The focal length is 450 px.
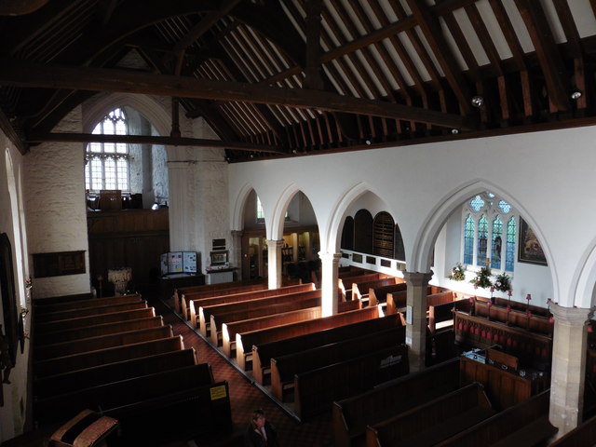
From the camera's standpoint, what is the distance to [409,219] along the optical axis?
8.58m

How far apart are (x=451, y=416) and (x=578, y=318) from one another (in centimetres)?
224

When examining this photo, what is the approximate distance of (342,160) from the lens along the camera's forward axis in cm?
1014

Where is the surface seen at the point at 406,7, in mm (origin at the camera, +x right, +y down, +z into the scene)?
(1531, -3042, 6305)

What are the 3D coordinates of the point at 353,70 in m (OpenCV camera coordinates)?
(1.02, -2.83, 8.24)

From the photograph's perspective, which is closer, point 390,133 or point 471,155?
point 471,155

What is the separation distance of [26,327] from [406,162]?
729 cm

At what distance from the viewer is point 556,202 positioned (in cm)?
629

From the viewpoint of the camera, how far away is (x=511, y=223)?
40.0 ft

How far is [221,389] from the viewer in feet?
21.3

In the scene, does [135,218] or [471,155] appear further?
[135,218]

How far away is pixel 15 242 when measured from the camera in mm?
6930

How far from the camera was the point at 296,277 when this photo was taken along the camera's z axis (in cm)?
1680

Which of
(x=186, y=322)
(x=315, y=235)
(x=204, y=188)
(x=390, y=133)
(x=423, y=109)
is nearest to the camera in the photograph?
(x=423, y=109)

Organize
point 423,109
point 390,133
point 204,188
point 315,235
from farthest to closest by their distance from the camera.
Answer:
point 315,235, point 204,188, point 390,133, point 423,109

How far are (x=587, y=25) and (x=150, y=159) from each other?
16428 millimetres

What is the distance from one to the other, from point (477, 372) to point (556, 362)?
123cm

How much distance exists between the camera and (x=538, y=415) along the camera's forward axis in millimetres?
6344

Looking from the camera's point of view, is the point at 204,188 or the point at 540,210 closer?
the point at 540,210

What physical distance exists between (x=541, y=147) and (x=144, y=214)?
1300 centimetres

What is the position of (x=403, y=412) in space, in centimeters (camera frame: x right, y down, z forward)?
(147, 263, 623)

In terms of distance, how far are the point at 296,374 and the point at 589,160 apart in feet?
16.9

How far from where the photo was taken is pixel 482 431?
208 inches
